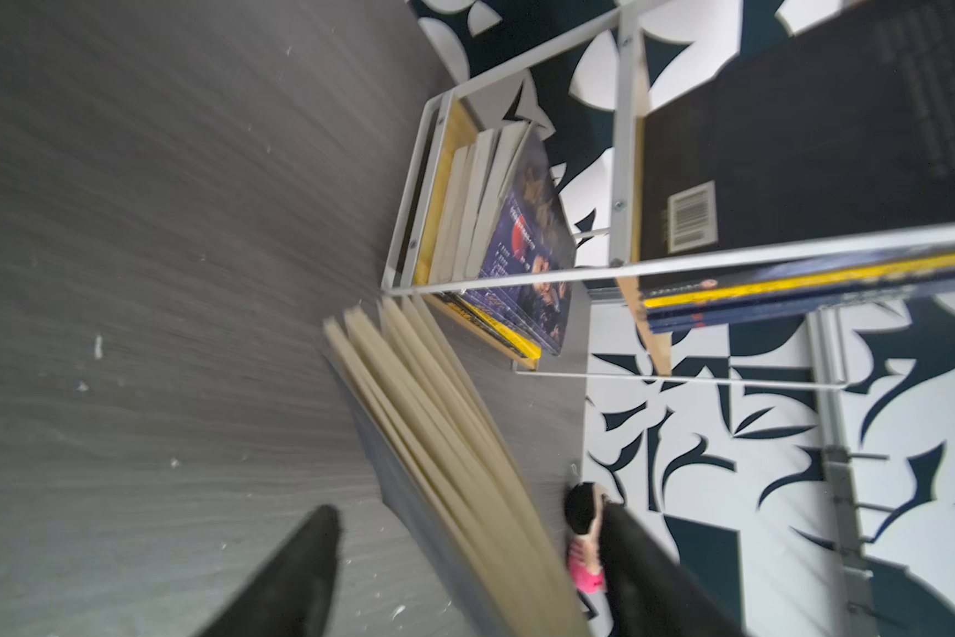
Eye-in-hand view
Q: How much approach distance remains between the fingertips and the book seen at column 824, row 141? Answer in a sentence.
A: The approach-axis offset between the TCP and the book seen at column 824, row 141 is 16.0 centimetres.
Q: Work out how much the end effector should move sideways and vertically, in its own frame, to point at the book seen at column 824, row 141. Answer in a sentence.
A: Move the gripper 19.9 centimetres to the right and 7.8 centimetres up.
